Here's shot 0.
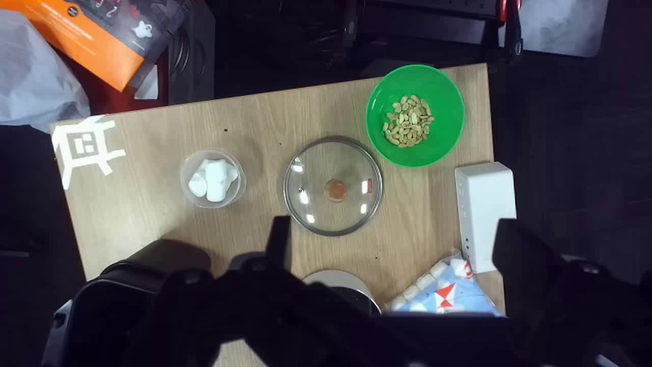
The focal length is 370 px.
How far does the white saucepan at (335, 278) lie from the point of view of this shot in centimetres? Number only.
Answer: 63.3
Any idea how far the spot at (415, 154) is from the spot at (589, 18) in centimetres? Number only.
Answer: 35.0
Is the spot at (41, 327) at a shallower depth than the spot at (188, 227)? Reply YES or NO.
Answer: NO
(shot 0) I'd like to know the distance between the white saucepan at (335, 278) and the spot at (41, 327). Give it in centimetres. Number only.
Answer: 129.5
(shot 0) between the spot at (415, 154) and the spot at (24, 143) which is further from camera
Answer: spot at (24, 143)
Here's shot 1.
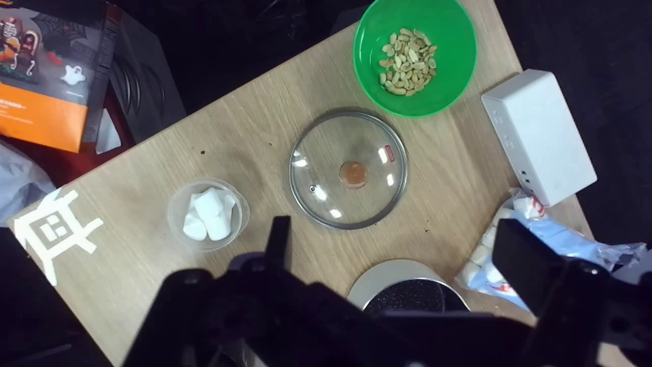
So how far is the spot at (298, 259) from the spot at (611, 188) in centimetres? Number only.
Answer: 144.0
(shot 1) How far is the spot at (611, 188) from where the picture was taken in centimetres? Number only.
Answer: 143.2
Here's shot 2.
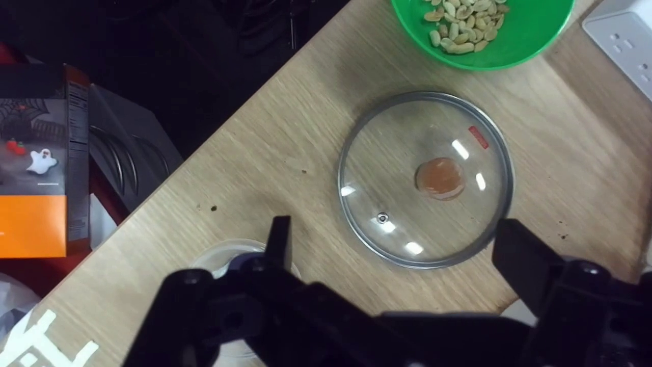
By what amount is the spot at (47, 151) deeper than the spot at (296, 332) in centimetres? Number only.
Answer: 38.4
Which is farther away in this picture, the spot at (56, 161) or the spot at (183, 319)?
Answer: spot at (56, 161)
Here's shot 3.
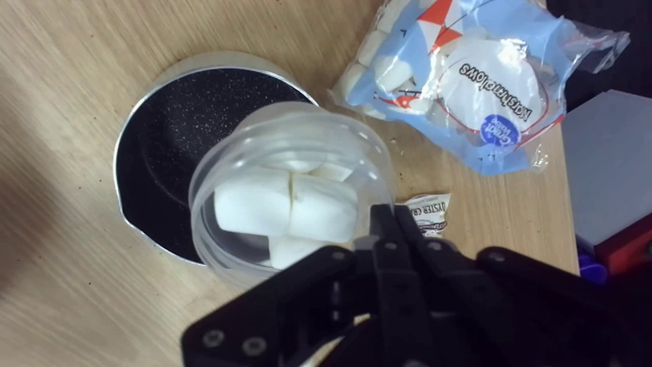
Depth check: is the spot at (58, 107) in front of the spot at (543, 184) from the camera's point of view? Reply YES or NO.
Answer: YES
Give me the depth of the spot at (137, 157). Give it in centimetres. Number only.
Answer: 30.9
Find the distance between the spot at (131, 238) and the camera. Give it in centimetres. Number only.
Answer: 36.3
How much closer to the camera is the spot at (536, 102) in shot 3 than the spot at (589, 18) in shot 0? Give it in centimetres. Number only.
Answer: 29.7
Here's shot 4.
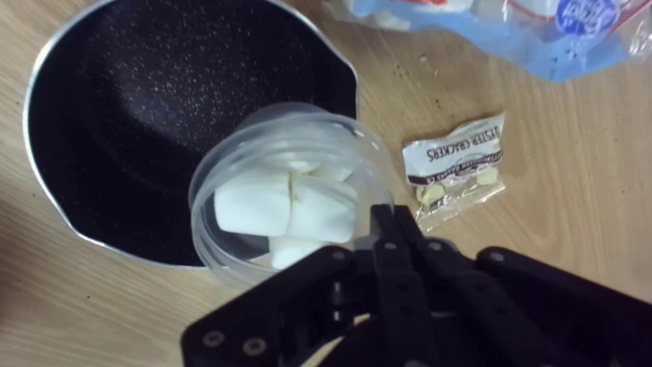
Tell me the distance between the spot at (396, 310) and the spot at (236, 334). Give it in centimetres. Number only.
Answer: 3.7
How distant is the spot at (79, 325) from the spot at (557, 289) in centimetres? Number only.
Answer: 37.7
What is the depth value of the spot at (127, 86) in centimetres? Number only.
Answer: 23.5
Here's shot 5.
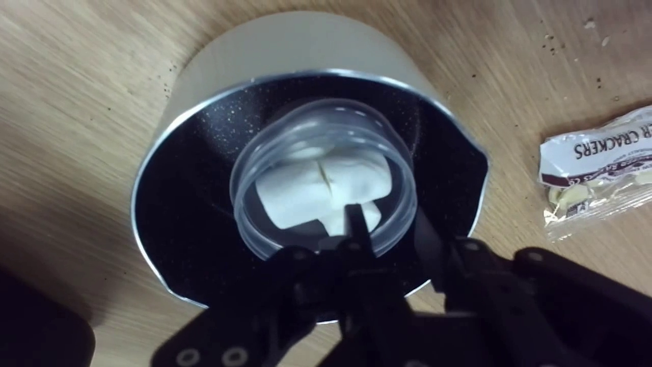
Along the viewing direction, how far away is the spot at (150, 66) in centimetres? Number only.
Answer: 19.9
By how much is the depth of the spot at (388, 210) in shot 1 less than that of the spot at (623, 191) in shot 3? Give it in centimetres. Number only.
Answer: 46.8
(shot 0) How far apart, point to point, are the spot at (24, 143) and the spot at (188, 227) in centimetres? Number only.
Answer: 101.4
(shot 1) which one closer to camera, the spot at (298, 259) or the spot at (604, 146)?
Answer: spot at (298, 259)
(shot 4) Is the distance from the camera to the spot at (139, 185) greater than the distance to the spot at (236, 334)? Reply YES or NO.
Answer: YES
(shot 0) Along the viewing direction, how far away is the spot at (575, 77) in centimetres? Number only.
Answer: 145.7
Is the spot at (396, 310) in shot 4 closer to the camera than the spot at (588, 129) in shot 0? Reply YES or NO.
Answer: YES
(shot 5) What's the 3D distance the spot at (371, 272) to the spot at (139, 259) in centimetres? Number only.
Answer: 25.2
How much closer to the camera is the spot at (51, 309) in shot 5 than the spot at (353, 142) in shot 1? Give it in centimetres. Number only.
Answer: 22.7
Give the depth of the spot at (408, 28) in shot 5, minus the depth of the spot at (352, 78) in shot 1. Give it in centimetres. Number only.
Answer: -31.7
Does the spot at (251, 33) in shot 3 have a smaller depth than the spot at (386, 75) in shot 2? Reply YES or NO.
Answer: YES
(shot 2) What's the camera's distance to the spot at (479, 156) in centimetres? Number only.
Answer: 36.3
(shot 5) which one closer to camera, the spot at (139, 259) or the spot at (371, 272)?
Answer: spot at (371, 272)
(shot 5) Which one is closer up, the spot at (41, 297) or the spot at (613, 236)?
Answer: spot at (41, 297)
